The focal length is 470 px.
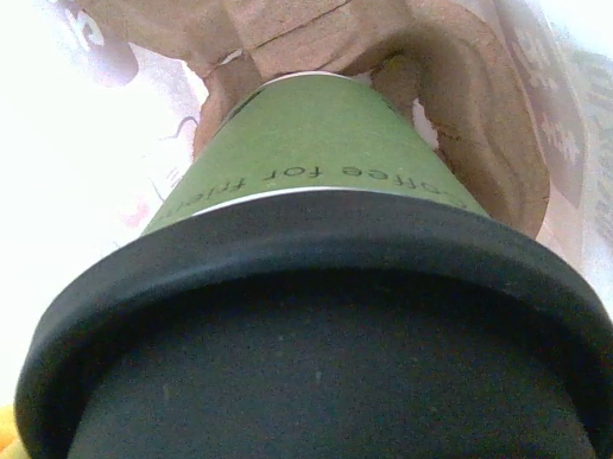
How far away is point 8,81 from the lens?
0.195m

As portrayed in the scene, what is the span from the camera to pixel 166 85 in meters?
0.190

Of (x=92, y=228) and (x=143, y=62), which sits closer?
(x=143, y=62)

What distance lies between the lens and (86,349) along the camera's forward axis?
6.5 centimetres

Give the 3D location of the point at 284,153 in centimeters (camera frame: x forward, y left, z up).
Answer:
(8.3, 0.4, 1.3)

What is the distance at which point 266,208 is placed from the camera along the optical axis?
0.060 meters

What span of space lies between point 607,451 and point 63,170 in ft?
0.716

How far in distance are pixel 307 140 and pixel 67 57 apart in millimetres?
147

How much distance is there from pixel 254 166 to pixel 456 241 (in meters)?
0.039

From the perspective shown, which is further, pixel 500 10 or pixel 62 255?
pixel 62 255

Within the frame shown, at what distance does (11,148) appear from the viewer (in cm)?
20.9

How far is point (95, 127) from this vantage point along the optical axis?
0.200 m

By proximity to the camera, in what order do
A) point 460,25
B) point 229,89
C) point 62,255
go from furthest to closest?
point 62,255
point 229,89
point 460,25

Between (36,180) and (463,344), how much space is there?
21.6 centimetres

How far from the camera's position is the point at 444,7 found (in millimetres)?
145

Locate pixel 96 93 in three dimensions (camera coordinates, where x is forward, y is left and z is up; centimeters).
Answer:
(19.4, 8.6, 5.6)

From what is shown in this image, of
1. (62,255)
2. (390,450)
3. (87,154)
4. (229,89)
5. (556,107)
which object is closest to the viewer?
(390,450)

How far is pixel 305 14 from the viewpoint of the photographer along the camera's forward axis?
0.147m

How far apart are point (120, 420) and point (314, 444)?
0.025m

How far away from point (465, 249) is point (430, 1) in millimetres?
117

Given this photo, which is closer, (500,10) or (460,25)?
(460,25)

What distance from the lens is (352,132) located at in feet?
0.307

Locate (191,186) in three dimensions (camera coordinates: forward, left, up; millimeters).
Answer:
(86, 21, 8)
